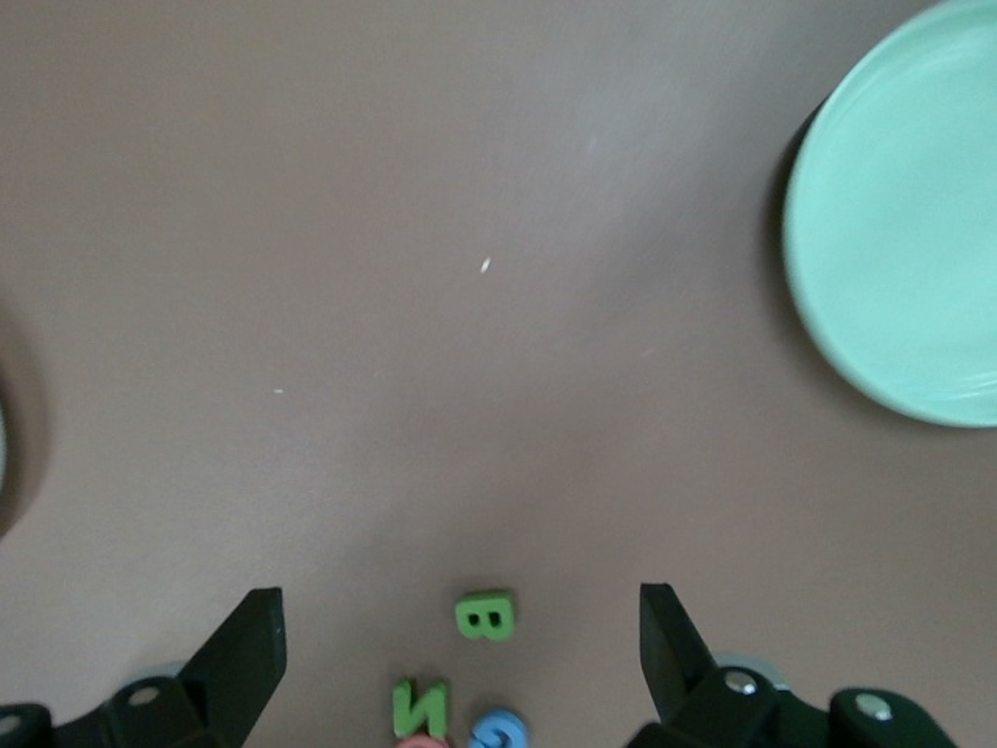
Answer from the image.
For the TCP to aim directly at the mint green plate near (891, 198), the required in-plane correction is 21.1 centimeters right and 13.3 centimeters up.
